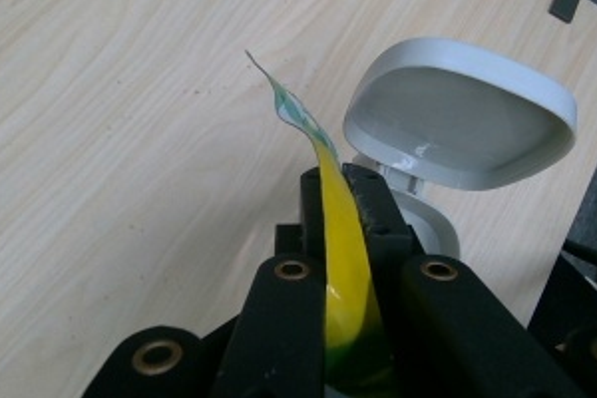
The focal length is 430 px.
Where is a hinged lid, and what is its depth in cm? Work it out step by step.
Position in the image: (460, 118)
Edge pixels: (361, 83), (566, 152)
Size in the image = sqrt((566 - 361)^2 + (152 - 83)^2) = 216 px
Physical size: about 7.3 cm
Depth = focal length * physical size / size in the image = 430 * 7.3 / 216 = 14.5 cm
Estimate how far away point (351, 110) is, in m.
0.171
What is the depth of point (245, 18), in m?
0.325
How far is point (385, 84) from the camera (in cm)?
14.8
